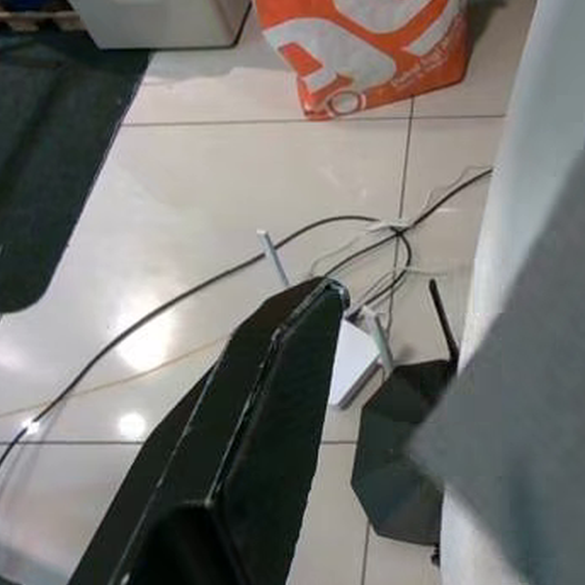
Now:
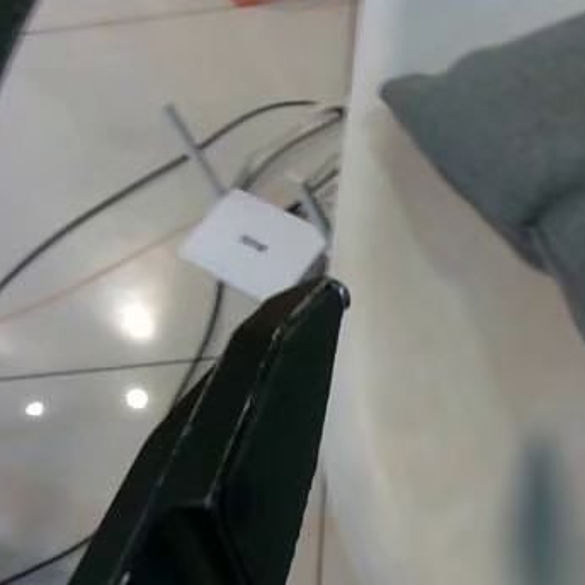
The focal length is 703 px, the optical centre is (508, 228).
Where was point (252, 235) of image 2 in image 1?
hidden
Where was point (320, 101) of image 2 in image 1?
[379, 218]
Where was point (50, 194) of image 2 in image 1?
[142, 278]
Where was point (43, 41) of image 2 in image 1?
[138, 134]
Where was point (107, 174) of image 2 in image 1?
[193, 265]
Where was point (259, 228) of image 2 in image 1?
hidden
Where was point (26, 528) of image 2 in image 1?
hidden
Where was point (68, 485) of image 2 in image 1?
hidden
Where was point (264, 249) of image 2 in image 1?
hidden
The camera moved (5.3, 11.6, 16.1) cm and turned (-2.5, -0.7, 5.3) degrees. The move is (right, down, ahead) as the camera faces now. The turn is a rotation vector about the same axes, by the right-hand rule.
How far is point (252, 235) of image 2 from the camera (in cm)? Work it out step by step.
In image 1: hidden, so can't triangulate
Estimated depth ≈ 76.1 cm
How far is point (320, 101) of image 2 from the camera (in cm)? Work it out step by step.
In image 1: (379, 218)
Lens distortion: small
Corrected for the turn = (379, 218) rotated by (2.5, 0.7, -5.3) degrees = (386, 199)
Parallax in y = 199 − 101 = 98 px
Pixels from centre = 199 − 228 = -29 px
Depth = (focal length × move down − pixels from centre × move ahead) ÷ parallax = (703 × 11.6 − (-29) × 16.1) ÷ 98 = (8154.8 − (-466.9)) ÷ 98 = 8621.7 ÷ 98 = 88.0 cm
